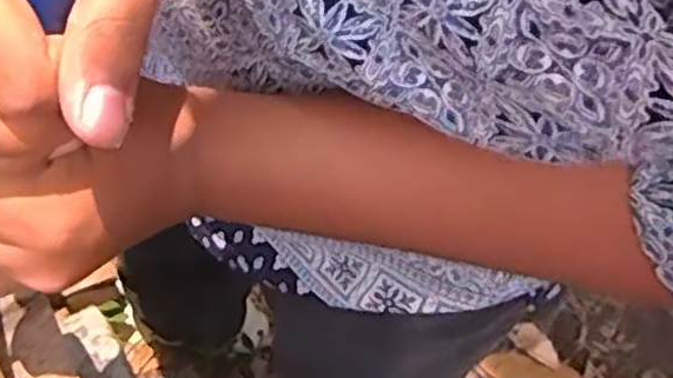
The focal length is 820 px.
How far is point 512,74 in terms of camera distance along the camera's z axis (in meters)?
0.219

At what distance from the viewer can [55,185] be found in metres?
0.259

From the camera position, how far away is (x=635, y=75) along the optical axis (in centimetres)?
19.5

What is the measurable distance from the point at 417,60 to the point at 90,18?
0.325ft

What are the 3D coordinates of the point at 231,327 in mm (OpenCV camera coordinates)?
(-149, 193, 1150)

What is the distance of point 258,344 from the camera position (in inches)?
45.42

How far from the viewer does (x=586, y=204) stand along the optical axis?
29.4cm

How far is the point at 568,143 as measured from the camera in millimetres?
231

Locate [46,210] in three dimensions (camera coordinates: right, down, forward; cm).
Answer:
(-9.5, 0.7, 25.8)

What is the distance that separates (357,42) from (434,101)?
0.097 ft

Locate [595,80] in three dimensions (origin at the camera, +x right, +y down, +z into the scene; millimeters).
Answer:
(58, -26, 205)

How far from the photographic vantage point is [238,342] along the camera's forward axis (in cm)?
114.1

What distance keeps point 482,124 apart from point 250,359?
965mm

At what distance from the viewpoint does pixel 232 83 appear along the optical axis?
0.355m

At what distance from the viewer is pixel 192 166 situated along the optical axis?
30.6 cm
